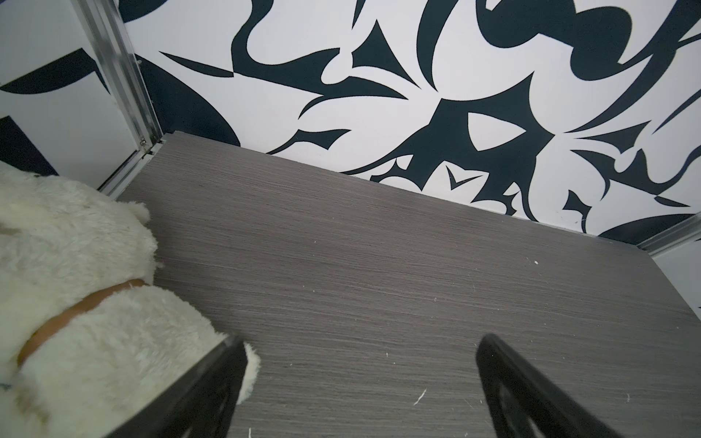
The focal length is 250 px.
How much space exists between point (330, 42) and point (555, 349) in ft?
1.837

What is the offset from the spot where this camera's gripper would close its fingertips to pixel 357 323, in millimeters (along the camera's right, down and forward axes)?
(2, 88, 229)

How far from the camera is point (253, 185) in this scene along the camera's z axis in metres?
0.416

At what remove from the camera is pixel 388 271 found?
386mm

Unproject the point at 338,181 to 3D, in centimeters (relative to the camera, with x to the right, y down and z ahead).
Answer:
(-3.4, -5.5, 47.8)

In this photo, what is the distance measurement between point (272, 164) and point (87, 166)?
10.30 inches

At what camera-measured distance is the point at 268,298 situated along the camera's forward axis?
313 millimetres

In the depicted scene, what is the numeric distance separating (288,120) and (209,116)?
0.142m

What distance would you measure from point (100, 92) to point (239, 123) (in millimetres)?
187

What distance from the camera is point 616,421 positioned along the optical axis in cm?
34.2

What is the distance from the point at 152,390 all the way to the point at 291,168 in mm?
352

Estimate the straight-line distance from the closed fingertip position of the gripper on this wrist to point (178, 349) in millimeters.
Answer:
185

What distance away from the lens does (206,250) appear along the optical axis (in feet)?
1.075

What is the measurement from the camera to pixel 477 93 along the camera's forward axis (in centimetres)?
40.3

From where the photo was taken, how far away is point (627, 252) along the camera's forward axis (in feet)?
1.990

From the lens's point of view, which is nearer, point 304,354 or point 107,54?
point 304,354

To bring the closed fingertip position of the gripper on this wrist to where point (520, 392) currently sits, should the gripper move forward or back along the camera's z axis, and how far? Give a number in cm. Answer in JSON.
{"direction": "back", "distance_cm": 2.1}

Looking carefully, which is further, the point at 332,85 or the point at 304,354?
the point at 332,85

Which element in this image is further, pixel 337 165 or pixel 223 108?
pixel 337 165

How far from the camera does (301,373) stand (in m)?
0.275

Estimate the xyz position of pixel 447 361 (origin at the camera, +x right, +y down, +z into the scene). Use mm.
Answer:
(122, 187, 327)

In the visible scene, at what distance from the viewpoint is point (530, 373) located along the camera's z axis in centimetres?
7.4

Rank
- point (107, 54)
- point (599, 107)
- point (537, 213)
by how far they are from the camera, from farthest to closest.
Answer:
point (537, 213) → point (599, 107) → point (107, 54)

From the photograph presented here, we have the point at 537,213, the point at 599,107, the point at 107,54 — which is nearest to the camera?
the point at 107,54

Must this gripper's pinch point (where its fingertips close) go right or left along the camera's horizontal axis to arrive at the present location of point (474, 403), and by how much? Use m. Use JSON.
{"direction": "right", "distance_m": 0.149}

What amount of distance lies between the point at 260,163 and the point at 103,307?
11.96 inches

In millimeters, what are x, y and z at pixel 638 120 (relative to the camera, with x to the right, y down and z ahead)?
(490, -147, 422)
